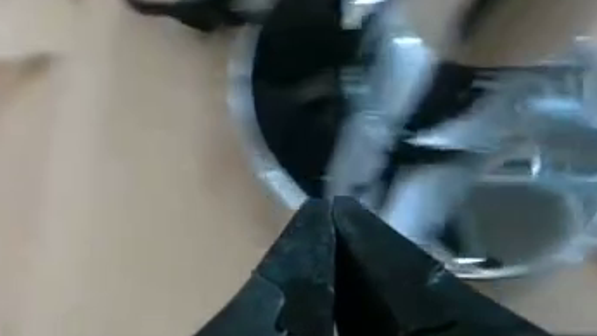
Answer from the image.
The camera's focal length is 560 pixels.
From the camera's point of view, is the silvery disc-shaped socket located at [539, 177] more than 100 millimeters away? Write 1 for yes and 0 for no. 1
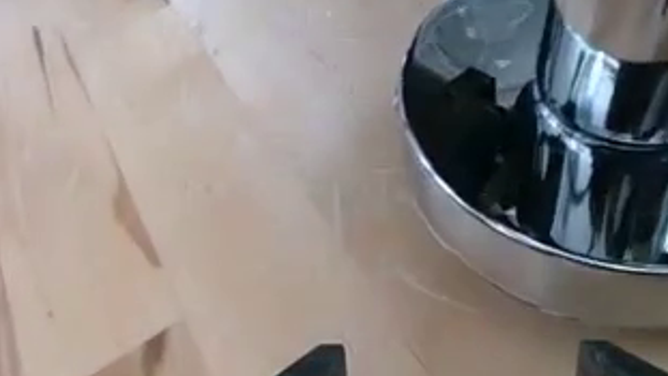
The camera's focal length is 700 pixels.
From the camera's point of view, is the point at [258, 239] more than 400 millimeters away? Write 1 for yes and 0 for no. 0
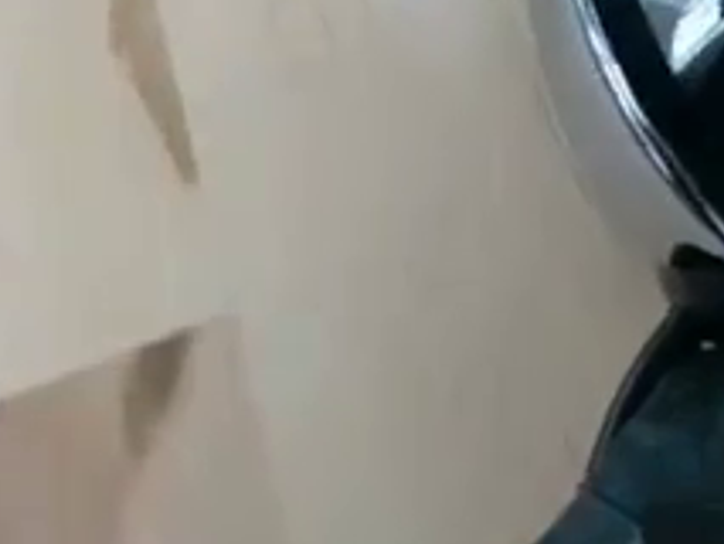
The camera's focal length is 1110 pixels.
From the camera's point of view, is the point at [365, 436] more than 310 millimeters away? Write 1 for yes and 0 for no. 0
